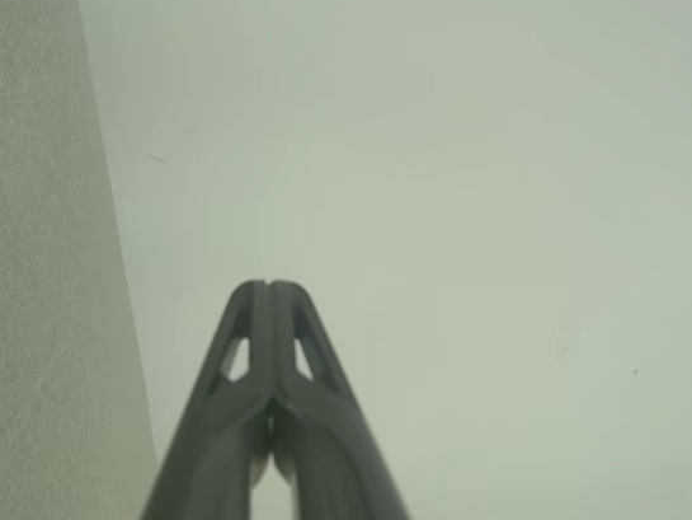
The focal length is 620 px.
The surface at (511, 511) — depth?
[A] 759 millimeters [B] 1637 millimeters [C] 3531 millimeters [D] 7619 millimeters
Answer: [A]
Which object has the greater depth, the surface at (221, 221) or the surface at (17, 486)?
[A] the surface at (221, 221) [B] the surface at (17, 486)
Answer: [A]
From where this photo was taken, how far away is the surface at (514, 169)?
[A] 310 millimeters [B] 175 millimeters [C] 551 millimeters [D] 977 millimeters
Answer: [C]
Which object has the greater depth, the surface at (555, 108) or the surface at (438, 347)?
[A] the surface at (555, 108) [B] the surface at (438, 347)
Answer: [B]
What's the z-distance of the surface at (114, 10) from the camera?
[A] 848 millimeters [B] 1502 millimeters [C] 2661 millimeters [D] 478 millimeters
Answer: [D]
